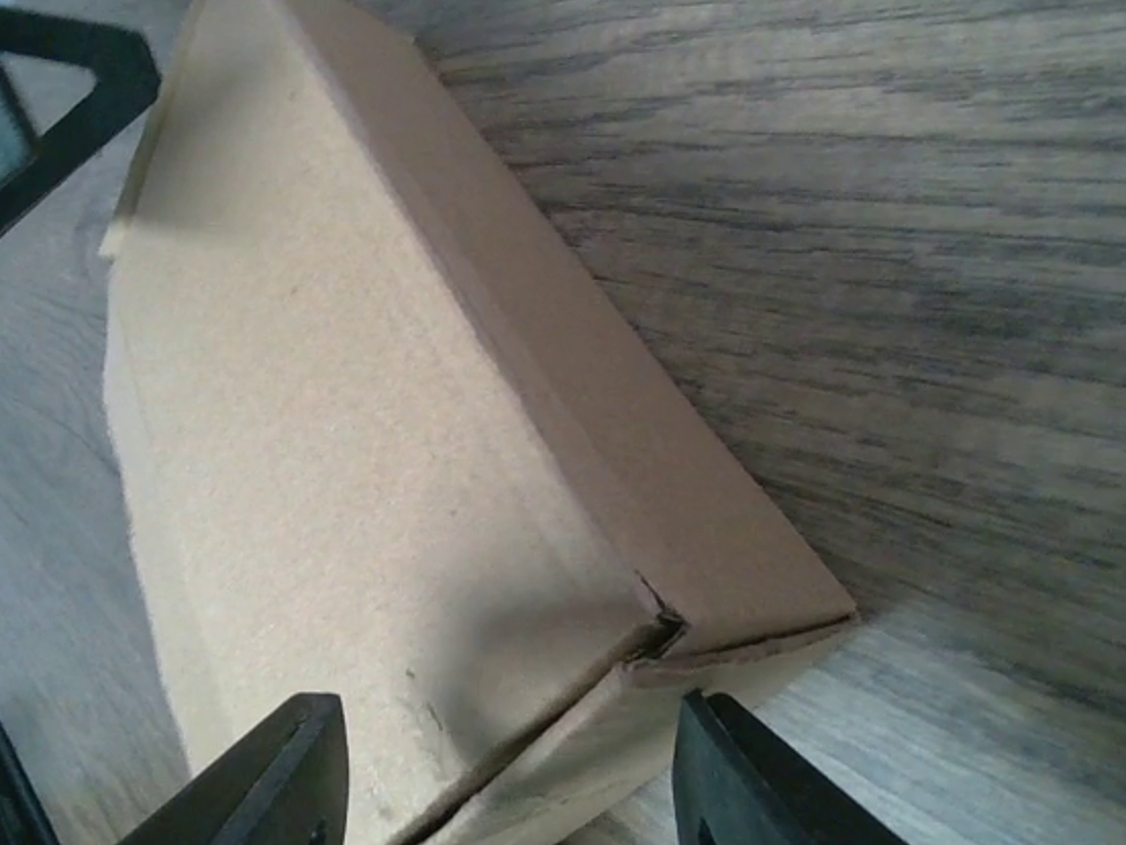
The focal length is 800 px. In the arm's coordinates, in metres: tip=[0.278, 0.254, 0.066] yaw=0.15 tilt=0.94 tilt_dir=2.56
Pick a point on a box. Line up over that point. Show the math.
Box: pixel (427, 494)
Where the gripper would land: (511, 740)
Gap right in the picture: about -0.014 m
Gap up in the picture: about 0.030 m
Picture right, in the arm's axes = (cos(yaw), sin(yaw)) = (cos(0.15), sin(0.15)) = (0.989, 0.149)
Picture up, in the arm's axes = (-sin(yaw), cos(yaw)) = (-0.149, 0.989)
Move = gap right * picture right + gap up * picture up = -0.014 * (0.989, 0.149) + 0.030 * (-0.149, 0.989) = (-0.018, 0.028) m
Target = tip + move = (0.278, 0.254) + (-0.018, 0.028) = (0.260, 0.282) m
Length of the move = sqrt((-0.018)^2 + 0.028^2) = 0.033 m
Already lined up (within 0.02 m)? 0.033 >= 0.02, so no
